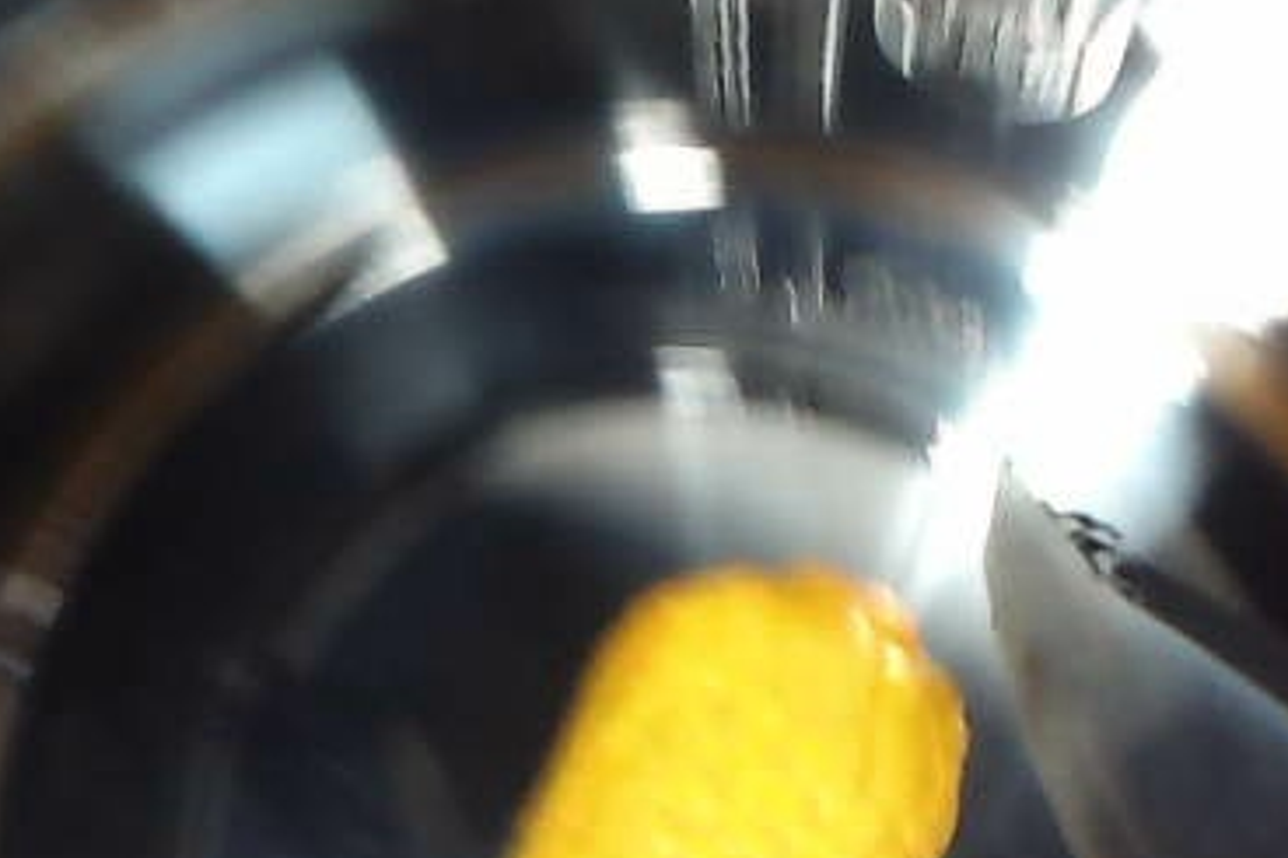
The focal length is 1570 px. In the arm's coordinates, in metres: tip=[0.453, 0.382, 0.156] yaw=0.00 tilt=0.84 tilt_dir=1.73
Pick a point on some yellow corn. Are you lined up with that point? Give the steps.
Yellow corn: at (747, 817)
Where the gripper would land if lowered straight down: (586, 761)
Offset right in the image: about 0.024 m
Offset up in the image: about -0.017 m
Image right, in the arm's axes = (cos(yaw), sin(yaw)) = (cos(0.00), sin(0.00)) = (1.000, 0.000)
Image up, in the arm's axes = (-sin(yaw), cos(yaw)) = (0.000, 1.000)
Move = offset right * image right + offset up * image up = 0.024 * (1.000, 0.000) + (-0.017) * (0.000, 1.000) = (0.024, -0.017) m
New position = tip + move = (0.453, 0.382) + (0.024, -0.017) = (0.477, 0.365) m
Length of the move = sqrt(0.024^2 + (-0.017)^2) = 0.029 m
Lined up (within 0.02 m)? 0.029 >= 0.02, so no
